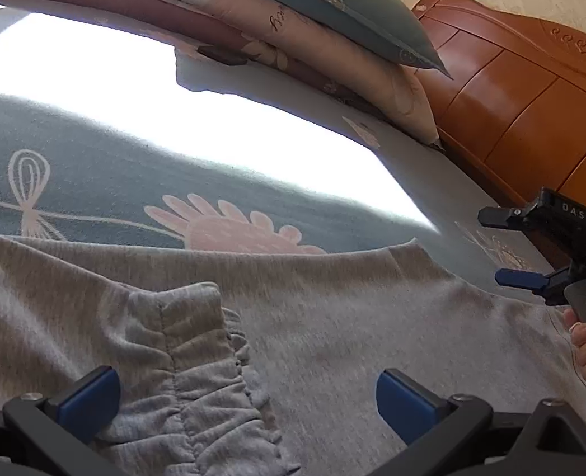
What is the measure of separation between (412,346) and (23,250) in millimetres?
242

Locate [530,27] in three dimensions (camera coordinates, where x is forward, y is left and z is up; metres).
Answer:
(1.178, -0.865, 0.763)

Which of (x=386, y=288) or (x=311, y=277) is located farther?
(x=386, y=288)

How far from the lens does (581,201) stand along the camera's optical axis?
86.9 centimetres

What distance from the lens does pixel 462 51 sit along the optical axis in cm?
136.0

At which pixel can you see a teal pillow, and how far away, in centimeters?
(309, 3), 87.9 centimeters

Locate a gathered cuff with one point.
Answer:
(196,377)

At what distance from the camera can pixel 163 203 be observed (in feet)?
0.879

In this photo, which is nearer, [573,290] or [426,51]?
[573,290]

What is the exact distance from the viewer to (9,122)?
244 mm

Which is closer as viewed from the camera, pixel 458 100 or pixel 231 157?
pixel 231 157

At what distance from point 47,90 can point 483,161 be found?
1155 millimetres

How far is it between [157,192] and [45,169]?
79 millimetres

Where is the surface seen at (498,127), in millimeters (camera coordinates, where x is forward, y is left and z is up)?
(1133, -631, 343)

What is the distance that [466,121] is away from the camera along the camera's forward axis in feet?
4.070

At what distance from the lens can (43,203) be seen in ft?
0.668

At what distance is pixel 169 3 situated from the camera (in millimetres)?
794

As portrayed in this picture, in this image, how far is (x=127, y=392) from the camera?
14.6 centimetres

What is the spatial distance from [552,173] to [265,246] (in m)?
0.997
